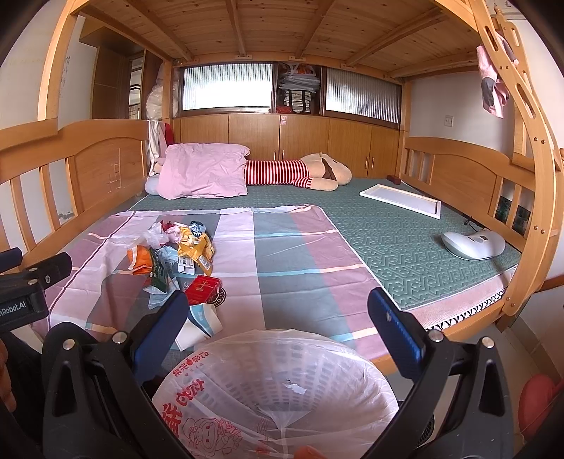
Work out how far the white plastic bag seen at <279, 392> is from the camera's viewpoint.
~29.4 centimetres.

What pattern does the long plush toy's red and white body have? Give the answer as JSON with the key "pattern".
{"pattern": "striped"}

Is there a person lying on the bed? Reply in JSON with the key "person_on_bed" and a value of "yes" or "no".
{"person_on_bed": "no"}

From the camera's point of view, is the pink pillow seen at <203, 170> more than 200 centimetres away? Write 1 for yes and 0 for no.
0

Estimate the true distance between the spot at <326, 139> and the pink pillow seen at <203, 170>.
~98.3 centimetres.

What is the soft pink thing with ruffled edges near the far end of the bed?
It is a pillow.

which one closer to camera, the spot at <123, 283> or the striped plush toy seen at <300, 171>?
The spot at <123, 283>.

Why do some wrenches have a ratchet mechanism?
A ratchet lets you keep turning a fastener in one direction without lifting the wrench off and repositioning it after each swing.

